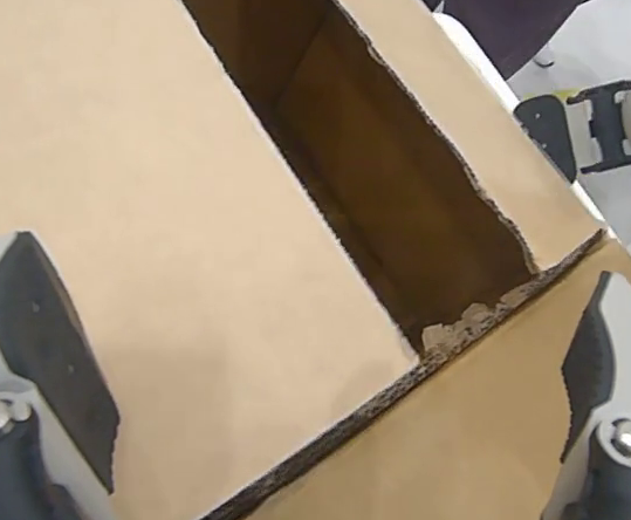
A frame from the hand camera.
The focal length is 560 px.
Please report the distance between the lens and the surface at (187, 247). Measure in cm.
16.9 centimeters
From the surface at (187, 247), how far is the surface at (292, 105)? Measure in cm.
27.5 centimeters
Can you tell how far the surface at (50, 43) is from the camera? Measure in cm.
18.3 centimeters
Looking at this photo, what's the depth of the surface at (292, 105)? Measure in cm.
41.9 centimeters
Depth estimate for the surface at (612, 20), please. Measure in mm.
2944 millimeters
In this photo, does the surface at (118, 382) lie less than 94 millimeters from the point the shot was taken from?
no
